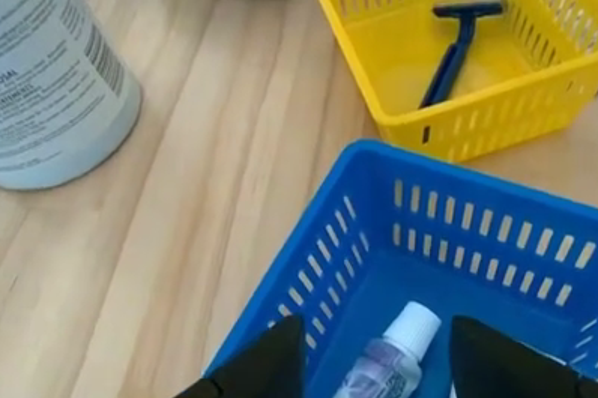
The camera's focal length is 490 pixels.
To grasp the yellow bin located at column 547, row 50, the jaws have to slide right.
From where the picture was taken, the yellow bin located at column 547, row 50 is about 24.1 centimeters away.
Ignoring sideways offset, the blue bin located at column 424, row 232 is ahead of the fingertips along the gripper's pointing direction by 9.5 centimeters.
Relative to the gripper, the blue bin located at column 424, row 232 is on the right.
